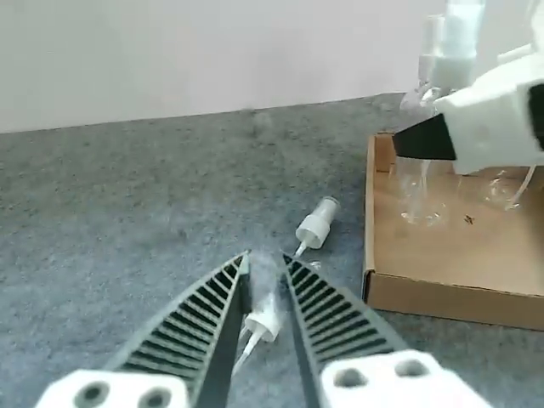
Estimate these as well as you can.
<question>What's the z-distance of the box at column 442, row 256 from the camera? Roughly is fine. Tell me briefly.</question>
<answer>It's roughly 285 mm from the lens.</answer>
<question>If you stretched a string from the box at column 442, row 256 straight to the point at column 526, row 269, how long would it be? Roughly is fine. Tell me briefly.</question>
<answer>I'd say 55 mm.</answer>
<question>67 mm — is the point at column 223, row 308 closer than that to the camera? Yes or no?</question>
<answer>no</answer>
<question>What depth would a depth sensor at the camera report for the point at column 320, row 267? Roughly is fine. Tell me briefly.</question>
<answer>That's 287 mm.</answer>
<question>What depth would a depth sensor at the camera report for the point at column 526, row 115? Roughly is fine. Tell me briefly.</question>
<answer>Maybe 145 mm.</answer>
<question>nearer the camera? the point at column 446, row 361 or the point at column 526, row 269
Tell me briefly.</question>
<answer>That would be the point at column 446, row 361.</answer>
